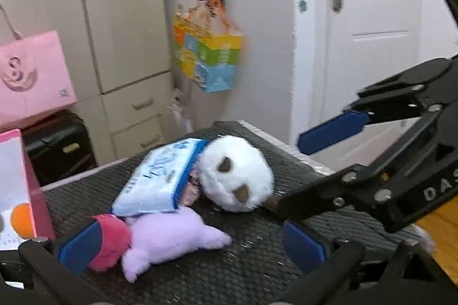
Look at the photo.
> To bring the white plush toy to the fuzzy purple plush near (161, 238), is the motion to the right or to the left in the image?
left
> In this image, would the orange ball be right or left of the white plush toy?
left
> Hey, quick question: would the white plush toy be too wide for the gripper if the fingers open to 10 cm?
No.
